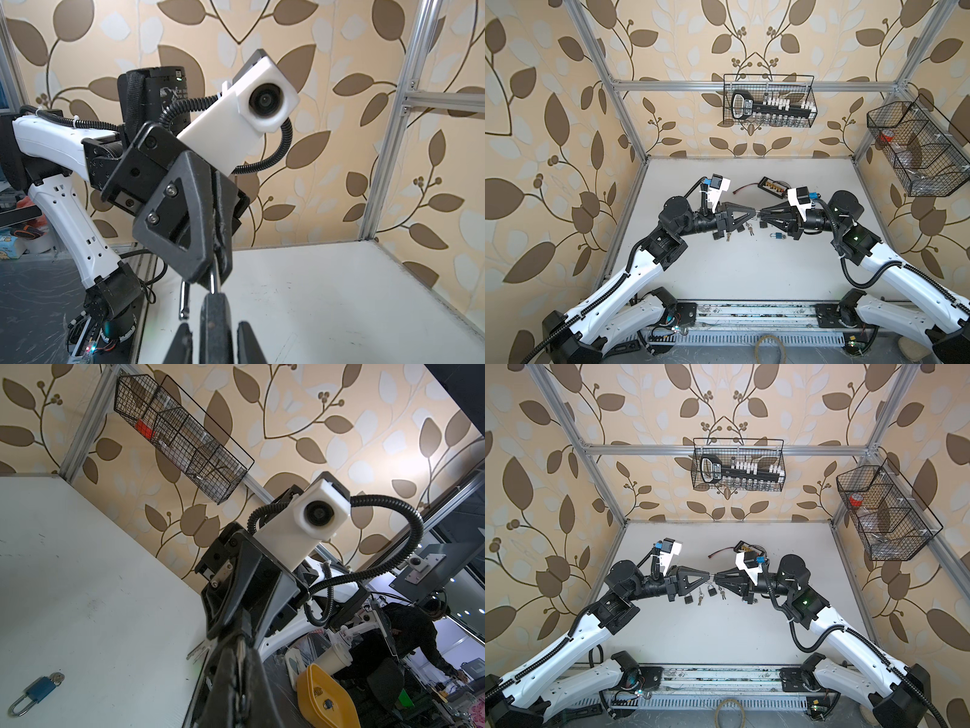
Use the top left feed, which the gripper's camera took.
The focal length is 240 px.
Prompt: distance from fingertips to the black padlock at pixel x=214, y=346?
Response: about 2.1 cm

